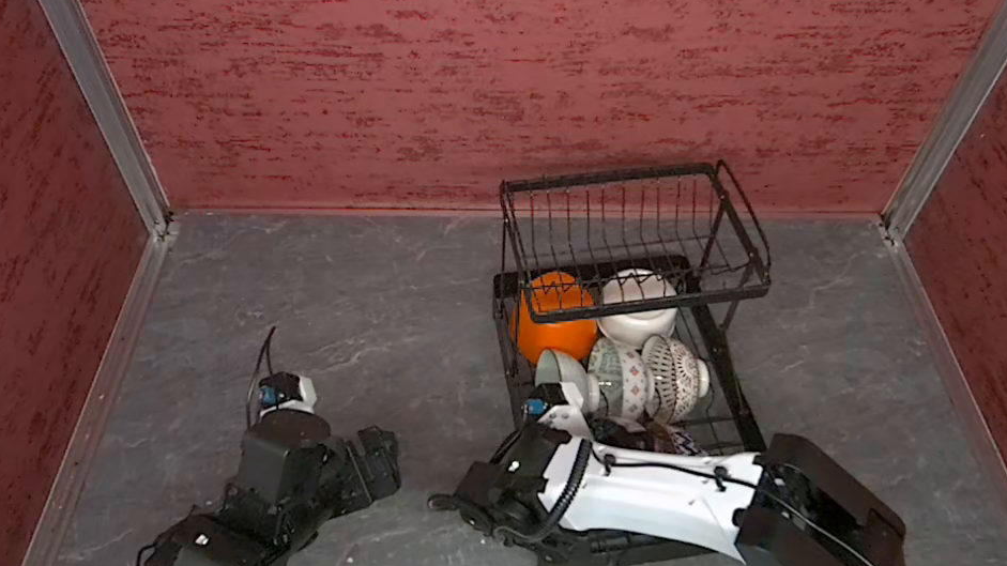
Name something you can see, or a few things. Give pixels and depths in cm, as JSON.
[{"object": "white lattice patterned bowl", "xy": [675, 380], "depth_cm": 92.0}, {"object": "orange square bowl", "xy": [578, 340], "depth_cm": 100.6}, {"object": "black wire dish rack", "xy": [578, 250], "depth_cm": 92.9}]
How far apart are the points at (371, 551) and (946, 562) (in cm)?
66.4
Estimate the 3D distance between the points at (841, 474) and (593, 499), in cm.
17.9
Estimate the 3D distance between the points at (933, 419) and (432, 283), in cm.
70.5
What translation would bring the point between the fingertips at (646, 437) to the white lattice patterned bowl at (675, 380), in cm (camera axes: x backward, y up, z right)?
-6.5, 5.5, 4.7
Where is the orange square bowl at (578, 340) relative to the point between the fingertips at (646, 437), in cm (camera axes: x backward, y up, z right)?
-15.0, 9.6, -5.9
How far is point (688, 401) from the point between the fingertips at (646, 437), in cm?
9.9
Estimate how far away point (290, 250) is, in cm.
119.5
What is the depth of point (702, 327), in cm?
106.0
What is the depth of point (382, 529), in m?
0.909
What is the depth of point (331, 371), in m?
1.052
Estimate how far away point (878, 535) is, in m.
0.519
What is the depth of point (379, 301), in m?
1.129
